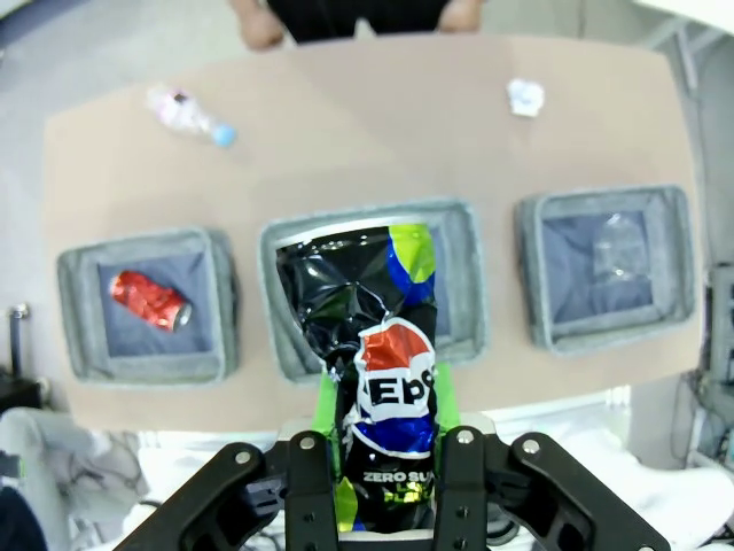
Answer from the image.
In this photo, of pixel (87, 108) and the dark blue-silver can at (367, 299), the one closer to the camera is the dark blue-silver can at (367, 299).
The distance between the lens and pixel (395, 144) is 23.4 inches.
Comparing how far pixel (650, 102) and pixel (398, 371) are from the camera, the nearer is pixel (398, 371).
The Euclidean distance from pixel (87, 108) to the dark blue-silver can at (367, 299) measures 30.0 inches.
